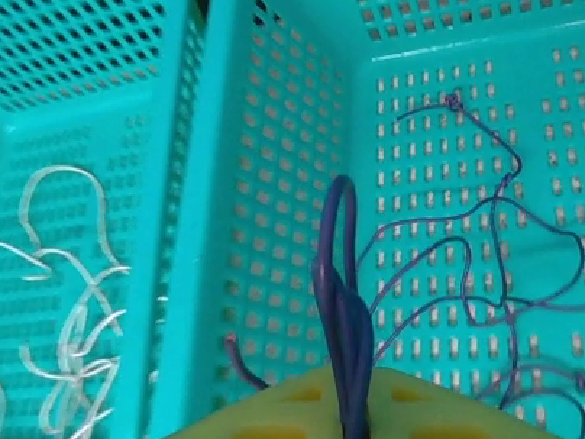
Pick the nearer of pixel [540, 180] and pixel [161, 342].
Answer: pixel [161, 342]
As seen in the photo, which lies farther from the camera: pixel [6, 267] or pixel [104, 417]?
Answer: pixel [6, 267]
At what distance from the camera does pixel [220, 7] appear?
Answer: 25.4 cm
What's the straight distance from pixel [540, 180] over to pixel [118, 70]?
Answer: 27.8 cm
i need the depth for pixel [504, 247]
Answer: 26.7 cm
